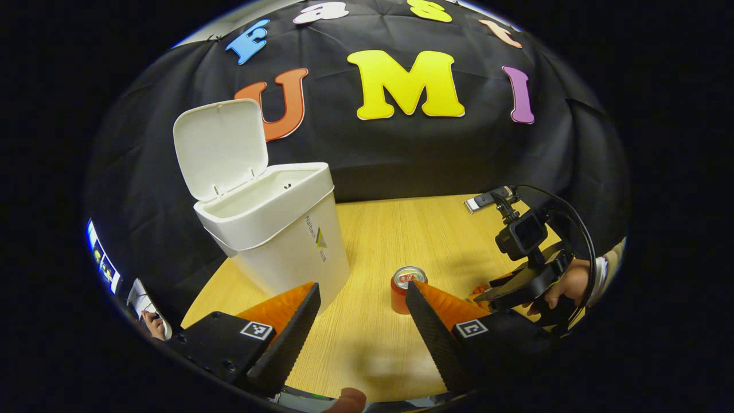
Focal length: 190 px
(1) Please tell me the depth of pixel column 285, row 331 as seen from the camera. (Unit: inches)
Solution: Roughly 3 in from the viewpoint.
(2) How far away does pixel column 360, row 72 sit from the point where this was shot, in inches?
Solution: Somewhere near 15 in.
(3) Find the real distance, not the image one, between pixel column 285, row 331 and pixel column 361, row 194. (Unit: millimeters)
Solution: About 602 mm apart.
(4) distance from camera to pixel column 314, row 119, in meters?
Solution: Maybe 0.48 m.
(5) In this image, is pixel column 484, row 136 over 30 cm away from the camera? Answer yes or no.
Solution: yes
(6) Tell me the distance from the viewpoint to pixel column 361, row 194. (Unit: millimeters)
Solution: Around 654 mm.
